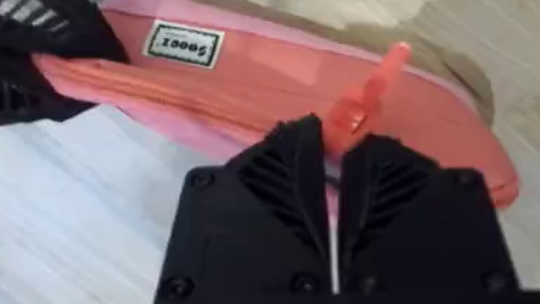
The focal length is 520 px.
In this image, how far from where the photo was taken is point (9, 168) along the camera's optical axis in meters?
0.414

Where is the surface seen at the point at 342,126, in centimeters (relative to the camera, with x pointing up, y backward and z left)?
(0.9, -19.0, -2.7)

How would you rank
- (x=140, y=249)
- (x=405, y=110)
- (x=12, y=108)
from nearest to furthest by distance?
(x=405, y=110) → (x=12, y=108) → (x=140, y=249)

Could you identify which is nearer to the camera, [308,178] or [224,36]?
[308,178]

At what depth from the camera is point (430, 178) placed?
0.523 feet

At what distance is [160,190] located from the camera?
37.9cm

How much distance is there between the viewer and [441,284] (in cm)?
12.6

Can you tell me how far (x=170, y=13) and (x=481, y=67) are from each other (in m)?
0.167

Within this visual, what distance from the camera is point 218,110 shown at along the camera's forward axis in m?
0.221

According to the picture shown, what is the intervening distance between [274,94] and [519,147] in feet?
0.499

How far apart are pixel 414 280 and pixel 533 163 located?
0.637ft

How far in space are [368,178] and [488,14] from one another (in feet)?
0.458

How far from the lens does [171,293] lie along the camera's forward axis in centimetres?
13.6

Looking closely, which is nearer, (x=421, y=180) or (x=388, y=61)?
(x=421, y=180)

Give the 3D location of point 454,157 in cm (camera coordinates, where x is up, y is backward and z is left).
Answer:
(-0.3, -21.2, -7.8)

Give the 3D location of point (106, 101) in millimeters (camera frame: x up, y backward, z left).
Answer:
(23, -235, 71)

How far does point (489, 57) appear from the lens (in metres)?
0.262

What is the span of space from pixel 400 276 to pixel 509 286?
0.026 m

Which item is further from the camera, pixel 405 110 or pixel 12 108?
pixel 12 108

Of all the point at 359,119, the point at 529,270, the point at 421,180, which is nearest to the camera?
the point at 421,180

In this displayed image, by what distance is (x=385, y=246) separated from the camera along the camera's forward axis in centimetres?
13.9

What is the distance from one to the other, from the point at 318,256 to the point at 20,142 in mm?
322

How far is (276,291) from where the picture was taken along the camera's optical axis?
13.1 cm
